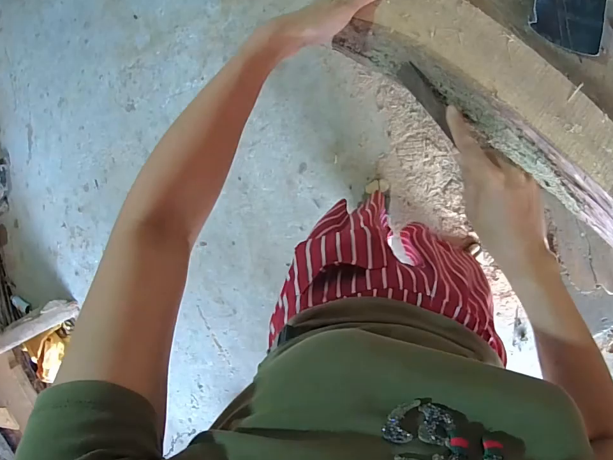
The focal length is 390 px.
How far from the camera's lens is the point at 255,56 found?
321 mm

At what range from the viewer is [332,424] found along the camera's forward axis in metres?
0.17

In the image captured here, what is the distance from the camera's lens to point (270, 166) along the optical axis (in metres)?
1.32

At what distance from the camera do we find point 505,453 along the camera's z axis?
0.16 meters

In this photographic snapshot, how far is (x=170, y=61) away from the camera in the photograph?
132.4cm

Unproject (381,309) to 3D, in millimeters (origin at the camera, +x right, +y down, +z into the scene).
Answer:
(72, 76, 369)

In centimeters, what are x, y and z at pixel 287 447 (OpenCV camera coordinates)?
(-1.1, 10.0, 16.2)

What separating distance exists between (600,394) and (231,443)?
33.2 cm

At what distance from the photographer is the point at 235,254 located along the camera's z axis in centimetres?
137.6

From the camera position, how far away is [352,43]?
37.8 cm

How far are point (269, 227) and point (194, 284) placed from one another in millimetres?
404

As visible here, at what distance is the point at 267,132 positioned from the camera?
4.250ft

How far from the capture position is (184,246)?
11.71 inches

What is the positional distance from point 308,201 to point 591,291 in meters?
0.98

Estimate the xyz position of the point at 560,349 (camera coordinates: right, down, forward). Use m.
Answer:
(0.231, 0.110, 0.294)
